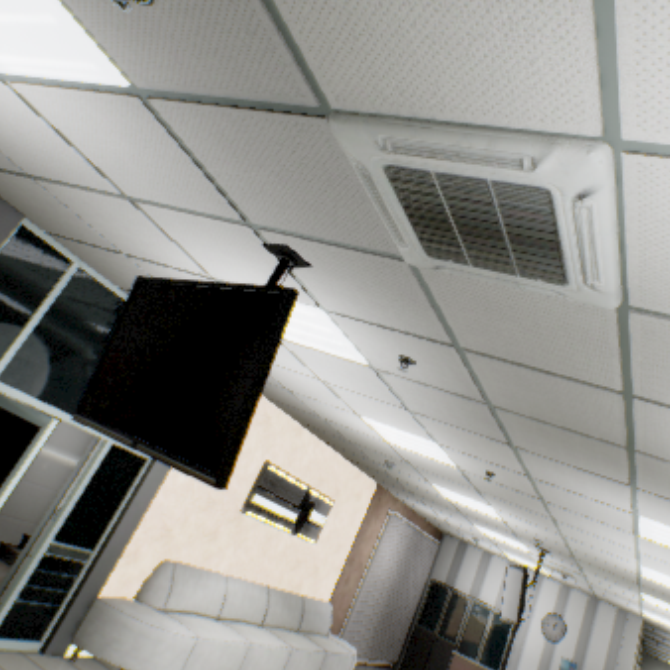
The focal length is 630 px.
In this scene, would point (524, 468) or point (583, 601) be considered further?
point (583, 601)

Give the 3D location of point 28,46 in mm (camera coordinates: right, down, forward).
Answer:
(-1320, -1271, 2800)

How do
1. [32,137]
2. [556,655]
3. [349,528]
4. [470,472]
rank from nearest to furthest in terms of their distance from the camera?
1. [32,137]
2. [470,472]
3. [349,528]
4. [556,655]

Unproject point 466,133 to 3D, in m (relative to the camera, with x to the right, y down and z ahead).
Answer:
(0.42, -0.65, 1.92)

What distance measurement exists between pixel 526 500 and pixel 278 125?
6.32 meters

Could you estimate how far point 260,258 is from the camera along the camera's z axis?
3980mm

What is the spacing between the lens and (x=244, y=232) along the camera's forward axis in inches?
145

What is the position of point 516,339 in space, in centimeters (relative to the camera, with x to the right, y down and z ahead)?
(98, 2, 332)

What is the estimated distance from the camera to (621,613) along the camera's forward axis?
14924 mm

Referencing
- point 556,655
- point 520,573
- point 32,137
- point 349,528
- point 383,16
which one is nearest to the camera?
point 383,16

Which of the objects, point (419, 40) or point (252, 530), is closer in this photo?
point (419, 40)

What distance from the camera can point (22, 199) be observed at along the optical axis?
5235 millimetres

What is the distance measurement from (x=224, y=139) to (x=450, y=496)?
8.41 meters

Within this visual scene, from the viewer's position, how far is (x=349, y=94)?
2.04 meters

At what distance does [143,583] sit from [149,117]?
6.65 meters

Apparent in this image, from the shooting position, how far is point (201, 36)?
2137mm

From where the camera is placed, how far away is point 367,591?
44.8 ft

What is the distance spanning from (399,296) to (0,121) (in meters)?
2.54

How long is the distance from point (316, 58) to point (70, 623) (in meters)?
7.20

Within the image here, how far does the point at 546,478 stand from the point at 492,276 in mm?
3982

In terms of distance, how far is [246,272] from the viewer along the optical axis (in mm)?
4365

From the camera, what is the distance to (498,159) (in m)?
1.91

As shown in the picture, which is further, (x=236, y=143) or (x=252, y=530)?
(x=252, y=530)
